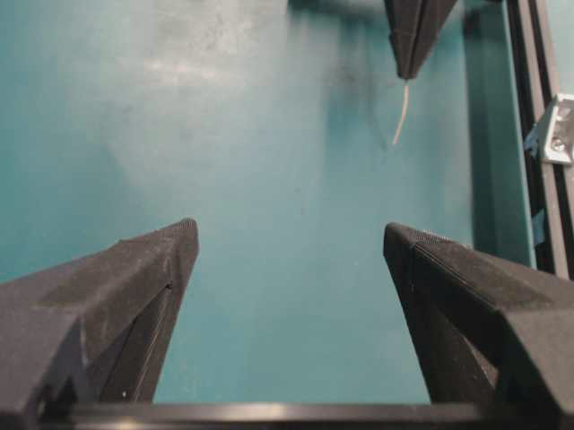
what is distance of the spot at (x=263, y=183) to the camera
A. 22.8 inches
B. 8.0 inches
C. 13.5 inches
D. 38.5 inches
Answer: C
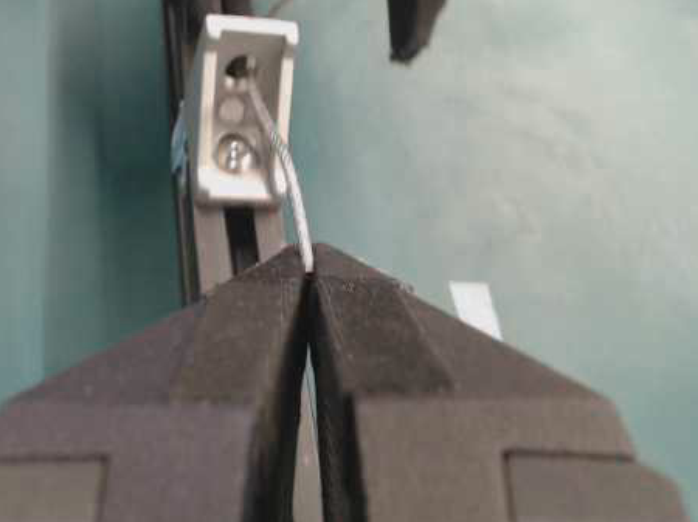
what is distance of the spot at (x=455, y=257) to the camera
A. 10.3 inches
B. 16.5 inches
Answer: A
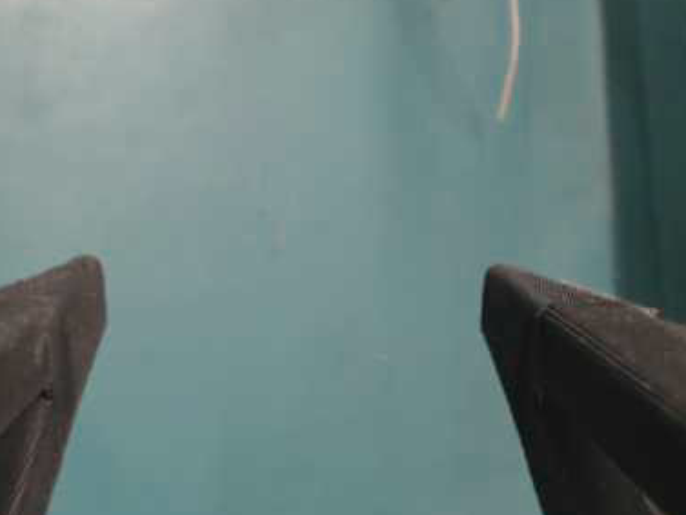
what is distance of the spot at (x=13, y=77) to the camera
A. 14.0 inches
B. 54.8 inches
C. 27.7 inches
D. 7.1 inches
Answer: A
